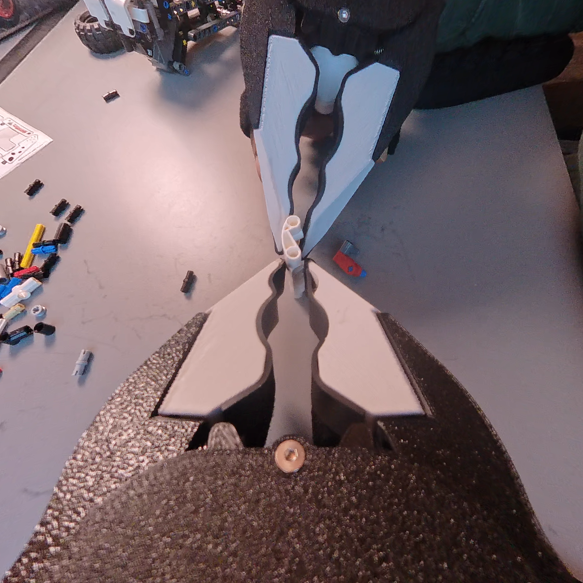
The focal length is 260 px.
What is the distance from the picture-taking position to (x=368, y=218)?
19.8 cm

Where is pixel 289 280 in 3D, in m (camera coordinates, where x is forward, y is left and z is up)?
(0.184, 0.001, 0.008)

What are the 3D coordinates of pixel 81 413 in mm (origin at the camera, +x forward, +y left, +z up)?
(160, 126, -73)

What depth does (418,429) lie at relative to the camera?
2.37 inches

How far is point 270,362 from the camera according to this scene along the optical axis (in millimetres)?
78

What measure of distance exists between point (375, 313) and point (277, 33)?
0.454ft

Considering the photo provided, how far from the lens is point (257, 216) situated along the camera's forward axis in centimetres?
20.8

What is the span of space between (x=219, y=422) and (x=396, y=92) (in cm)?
15.9

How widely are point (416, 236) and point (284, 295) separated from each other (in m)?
0.105

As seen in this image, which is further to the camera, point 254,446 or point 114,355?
point 114,355

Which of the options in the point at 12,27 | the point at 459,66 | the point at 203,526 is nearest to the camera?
the point at 203,526

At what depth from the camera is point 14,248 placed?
0.215 meters

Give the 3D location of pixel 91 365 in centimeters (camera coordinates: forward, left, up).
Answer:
(17.2, 12.8, -4.7)

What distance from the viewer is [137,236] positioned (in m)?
0.210

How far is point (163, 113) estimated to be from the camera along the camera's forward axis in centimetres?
26.9

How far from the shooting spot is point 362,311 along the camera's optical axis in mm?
98

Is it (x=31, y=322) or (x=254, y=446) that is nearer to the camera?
(x=254, y=446)

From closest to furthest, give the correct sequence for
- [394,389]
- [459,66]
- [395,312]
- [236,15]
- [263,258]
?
[394,389]
[395,312]
[263,258]
[459,66]
[236,15]

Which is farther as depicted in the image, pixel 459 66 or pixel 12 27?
pixel 12 27

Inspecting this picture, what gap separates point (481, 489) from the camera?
5.0cm

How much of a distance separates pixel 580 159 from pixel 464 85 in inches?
4.44

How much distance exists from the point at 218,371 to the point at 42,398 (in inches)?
6.57

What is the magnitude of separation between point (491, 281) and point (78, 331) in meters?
0.280
